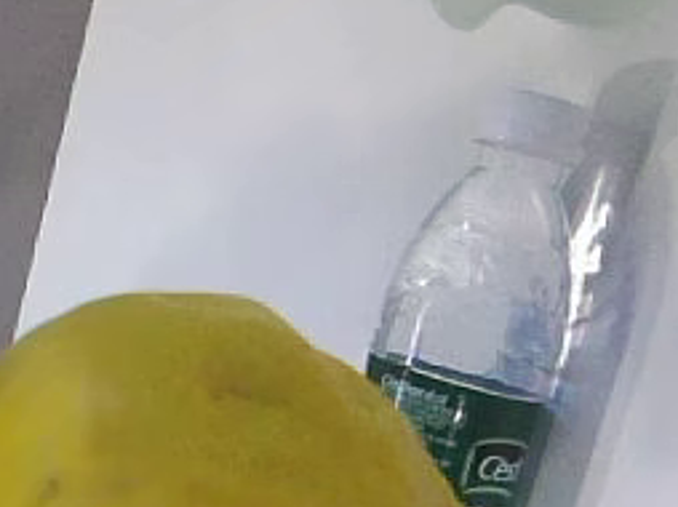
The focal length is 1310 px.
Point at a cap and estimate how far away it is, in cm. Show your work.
Pixel: (543, 126)
Edge pixels: (488, 111), (583, 137)
Apparent size = sqrt((583 - 488)^2 + (137 - 111)^2) = 98 px
Actual size: about 3.5 cm
Depth = focal length * actual size / apparent size = 1310 * 3.5 / 98 = 46.8 cm
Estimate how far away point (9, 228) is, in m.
1.326
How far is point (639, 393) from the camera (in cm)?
42.1
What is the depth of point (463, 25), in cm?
44.0
